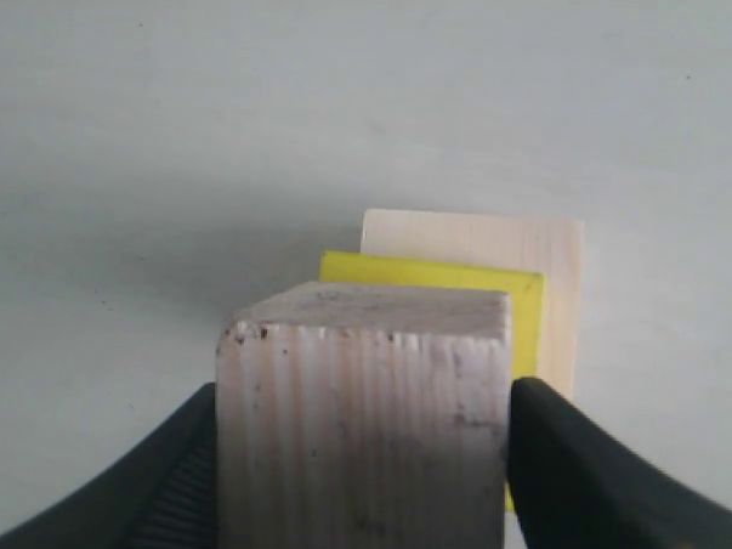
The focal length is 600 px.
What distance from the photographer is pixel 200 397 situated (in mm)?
109

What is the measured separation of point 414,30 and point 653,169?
0.137m

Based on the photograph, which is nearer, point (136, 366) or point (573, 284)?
point (573, 284)

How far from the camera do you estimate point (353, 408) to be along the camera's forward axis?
0.099 m

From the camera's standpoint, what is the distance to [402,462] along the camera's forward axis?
9.8 cm

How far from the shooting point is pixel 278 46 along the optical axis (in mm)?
334

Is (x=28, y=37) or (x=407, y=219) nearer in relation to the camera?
(x=407, y=219)

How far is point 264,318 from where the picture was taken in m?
0.103

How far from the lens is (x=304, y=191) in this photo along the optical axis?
32.6 cm

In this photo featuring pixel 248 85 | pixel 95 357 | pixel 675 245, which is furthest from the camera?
pixel 95 357

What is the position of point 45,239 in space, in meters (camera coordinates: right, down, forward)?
(-0.201, -0.022, 0.377)

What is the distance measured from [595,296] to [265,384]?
0.218 metres

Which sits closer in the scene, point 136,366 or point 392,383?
point 392,383

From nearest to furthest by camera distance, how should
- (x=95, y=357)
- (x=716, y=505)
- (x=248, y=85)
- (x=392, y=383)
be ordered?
(x=716, y=505), (x=392, y=383), (x=248, y=85), (x=95, y=357)

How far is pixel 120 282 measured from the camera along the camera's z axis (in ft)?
1.179

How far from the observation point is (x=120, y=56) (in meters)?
0.365

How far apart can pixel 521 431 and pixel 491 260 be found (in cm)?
11.2

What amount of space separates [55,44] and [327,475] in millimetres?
384

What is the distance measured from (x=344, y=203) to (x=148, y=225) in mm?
123

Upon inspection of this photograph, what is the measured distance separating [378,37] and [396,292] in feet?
0.732

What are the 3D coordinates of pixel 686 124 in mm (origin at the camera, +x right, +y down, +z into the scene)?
(145, -68, 272)

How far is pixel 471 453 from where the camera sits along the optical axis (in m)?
0.096

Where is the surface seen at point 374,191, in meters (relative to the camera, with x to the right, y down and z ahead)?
(0.004, -0.044, 0.314)
